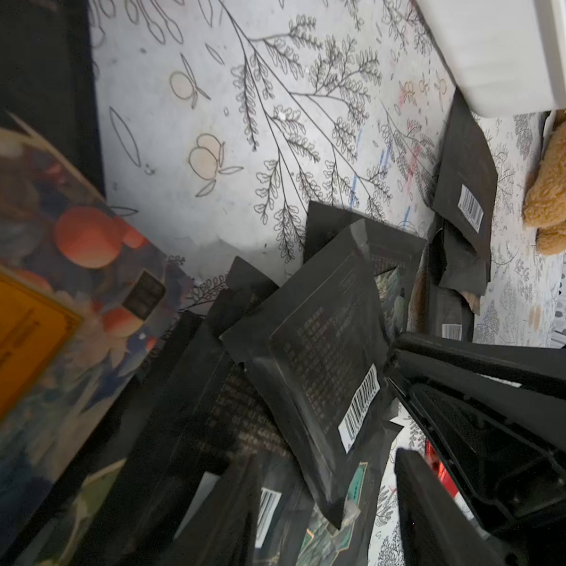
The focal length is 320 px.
Input: Give me the in-plane correction for aiming the gripper at the barcode bag located at x=309, y=343. No need to be exact.
Output: Shift it 0 centimetres to the left and 2 centimetres up.
Input: How far is the barcode bag located at x=309, y=343 beyond where the jaws currently end, along the gripper axis? No need to be exact.
Output: 3 centimetres forward.
